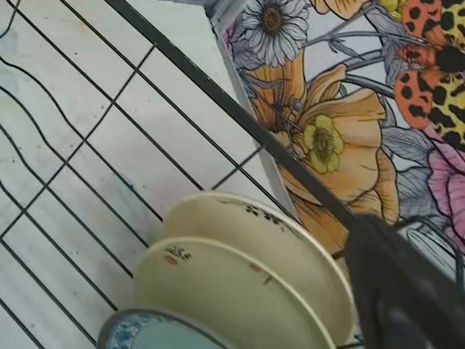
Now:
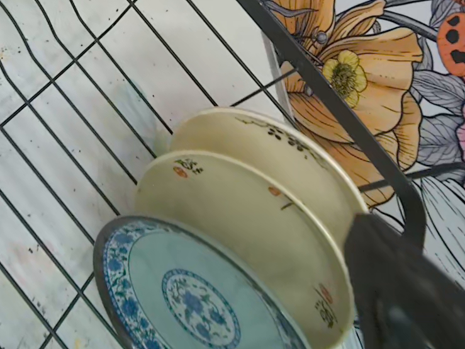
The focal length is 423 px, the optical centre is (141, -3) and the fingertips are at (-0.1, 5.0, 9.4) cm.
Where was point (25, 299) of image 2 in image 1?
out of view
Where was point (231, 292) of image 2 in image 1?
out of view
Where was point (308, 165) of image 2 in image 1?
[285, 238]
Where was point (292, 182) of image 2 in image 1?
[270, 257]
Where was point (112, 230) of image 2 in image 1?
[111, 327]
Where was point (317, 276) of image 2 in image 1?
out of view
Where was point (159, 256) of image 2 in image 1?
[160, 347]
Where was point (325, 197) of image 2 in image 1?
[303, 267]
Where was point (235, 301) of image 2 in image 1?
out of view
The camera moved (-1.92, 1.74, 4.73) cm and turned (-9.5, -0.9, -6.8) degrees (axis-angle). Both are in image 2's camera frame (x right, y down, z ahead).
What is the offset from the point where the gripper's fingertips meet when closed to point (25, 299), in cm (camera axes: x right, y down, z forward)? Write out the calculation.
Same point in image 1: out of view, so can't triangulate
Depth by eye ≈ 28.5 cm
Right of the camera ≈ -7.8 cm
Down from the camera ≈ 18.9 cm
From the fingertips = (right, down, depth) - fingertips = (-7.8, 18.9, 28.5) - (-0.1, 5.0, 9.4) = (-7.7, 13.9, 19.1) cm
Would closing now pinch that exact spot? no
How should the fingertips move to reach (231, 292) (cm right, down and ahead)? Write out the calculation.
Same point in image 1: out of view, so can't triangulate
Depth by eye ≈ 24.3 cm
Right of the camera ≈ 5.2 cm
Down from the camera ≈ 15.8 cm
From the fingertips = (right, down, depth) - fingertips = (5.2, 15.8, 24.3) - (-0.1, 5.0, 9.4) = (5.3, 10.8, 14.9) cm
Would closing now pinch that exact spot? no
